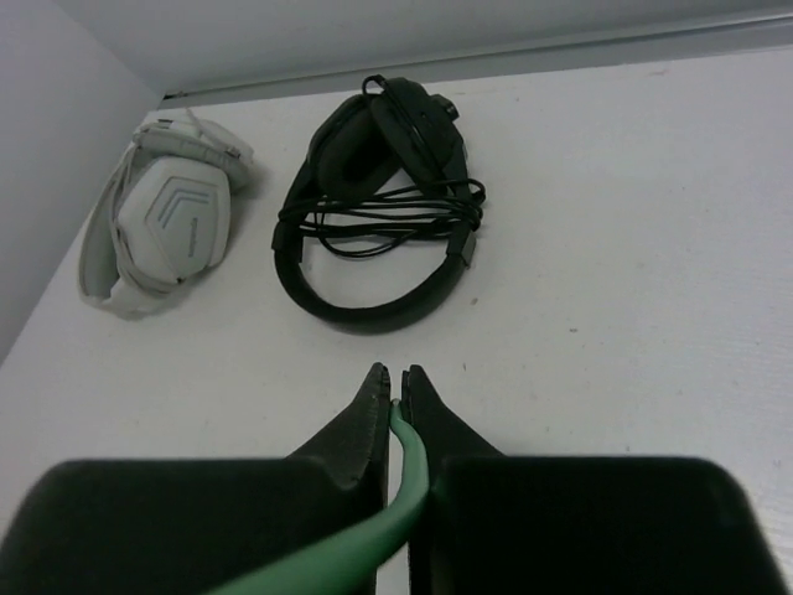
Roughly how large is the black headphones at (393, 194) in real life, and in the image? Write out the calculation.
Real span ~ 17.8 cm
Edges: (337, 324), (437, 95)
Apparent span = sqrt((437 - 337)**2 + (324 - 95)**2) = 250 px
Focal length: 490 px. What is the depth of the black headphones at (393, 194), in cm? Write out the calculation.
Depth = focal length * real span / apparent span = 490 * 17.8 / 250 = 34.9 cm
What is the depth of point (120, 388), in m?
0.466
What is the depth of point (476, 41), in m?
0.474
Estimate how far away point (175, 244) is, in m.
0.426
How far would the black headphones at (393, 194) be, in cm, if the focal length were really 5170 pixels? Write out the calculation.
Depth = focal length * real span / apparent span = 5170 * 17.8 / 250 = 368.1 cm
